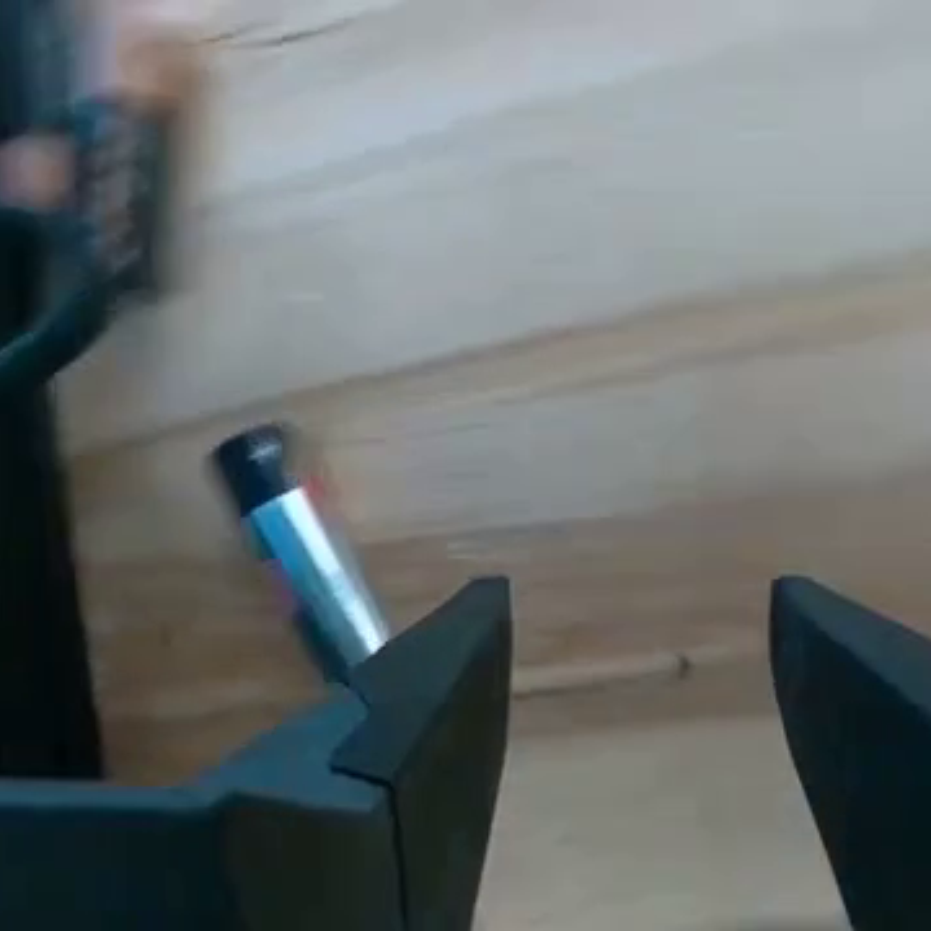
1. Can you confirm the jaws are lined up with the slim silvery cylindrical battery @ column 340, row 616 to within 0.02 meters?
No.
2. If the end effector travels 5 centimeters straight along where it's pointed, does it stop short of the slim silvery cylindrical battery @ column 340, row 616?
No.
